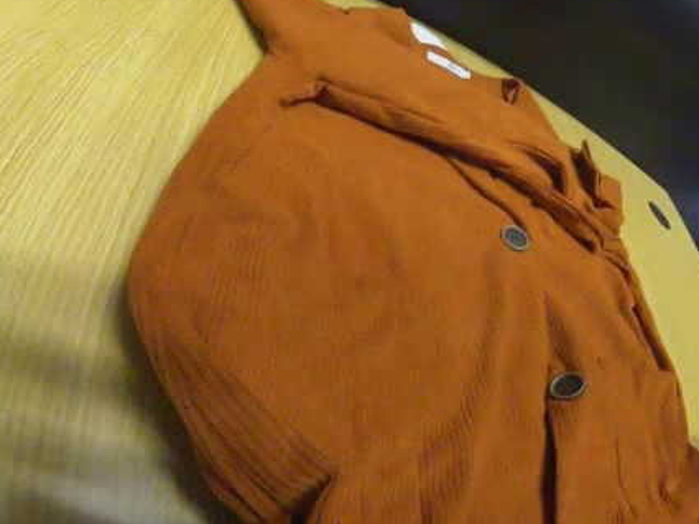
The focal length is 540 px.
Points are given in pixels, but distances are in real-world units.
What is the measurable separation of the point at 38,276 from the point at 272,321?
0.102m

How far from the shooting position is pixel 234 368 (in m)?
0.200

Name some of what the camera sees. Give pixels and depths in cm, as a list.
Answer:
- garment (413, 322): 26.6 cm

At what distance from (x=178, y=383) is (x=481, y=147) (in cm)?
31.2

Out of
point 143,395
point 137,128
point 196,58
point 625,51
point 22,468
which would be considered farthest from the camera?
point 625,51

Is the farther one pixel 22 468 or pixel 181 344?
pixel 181 344

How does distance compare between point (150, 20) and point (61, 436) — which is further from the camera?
point (150, 20)

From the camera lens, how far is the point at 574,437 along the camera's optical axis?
26.8 centimetres

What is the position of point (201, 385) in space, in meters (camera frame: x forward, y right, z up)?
(0.184, -0.055, -0.051)

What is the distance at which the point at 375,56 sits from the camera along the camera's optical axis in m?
0.415

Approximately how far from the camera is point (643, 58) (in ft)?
1.801

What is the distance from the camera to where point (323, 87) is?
35.1 centimetres

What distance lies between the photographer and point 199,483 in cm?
17.0

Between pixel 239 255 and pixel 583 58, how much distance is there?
1.886ft

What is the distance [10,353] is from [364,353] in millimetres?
153

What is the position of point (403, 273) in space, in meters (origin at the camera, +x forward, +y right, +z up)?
(0.285, 0.030, -0.007)

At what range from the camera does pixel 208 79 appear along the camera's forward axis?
0.317m

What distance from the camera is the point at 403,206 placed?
323mm
